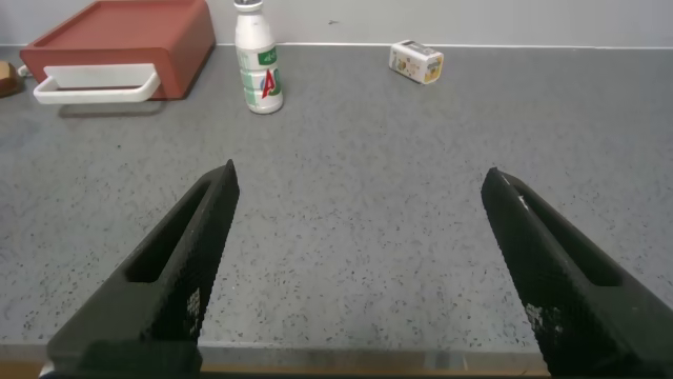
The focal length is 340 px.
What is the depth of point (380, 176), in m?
0.382
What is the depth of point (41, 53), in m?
0.448
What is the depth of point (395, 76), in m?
0.553
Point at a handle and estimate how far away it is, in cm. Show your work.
Position in the image: (99, 77)
Opposite edges: (37, 86), (160, 82)
Apparent span = √((160 − 37)² + (86 − 82)²) = 123 px
Physical span ≈ 15.6 cm
Distance = focal length × physical span ÷ apparent span = 340 × 15.6 ÷ 123 = 43.1 cm
